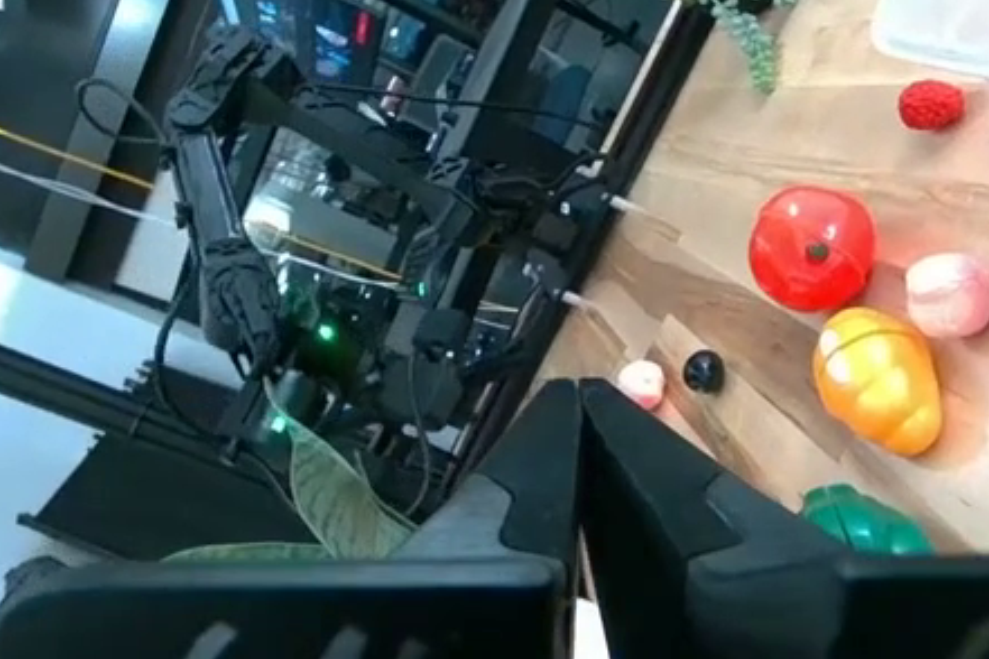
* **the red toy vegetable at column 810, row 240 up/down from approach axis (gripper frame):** down 4 centimeters
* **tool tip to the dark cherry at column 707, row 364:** 33 centimeters
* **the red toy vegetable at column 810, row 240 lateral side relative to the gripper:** right
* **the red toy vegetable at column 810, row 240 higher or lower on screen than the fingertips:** higher
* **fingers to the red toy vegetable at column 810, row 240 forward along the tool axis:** 23 centimeters
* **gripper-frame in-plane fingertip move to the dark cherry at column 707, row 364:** right 10 centimeters, down 14 centimeters
